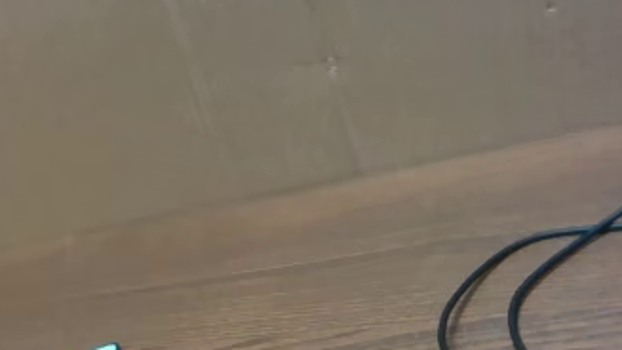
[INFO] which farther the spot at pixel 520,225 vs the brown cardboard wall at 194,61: brown cardboard wall at 194,61
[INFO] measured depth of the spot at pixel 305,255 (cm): 53.5
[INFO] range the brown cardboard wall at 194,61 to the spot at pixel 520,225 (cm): 35.8
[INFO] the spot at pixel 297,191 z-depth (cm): 67.3
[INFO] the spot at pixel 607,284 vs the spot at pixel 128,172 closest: spot at pixel 607,284
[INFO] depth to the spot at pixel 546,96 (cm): 58.8
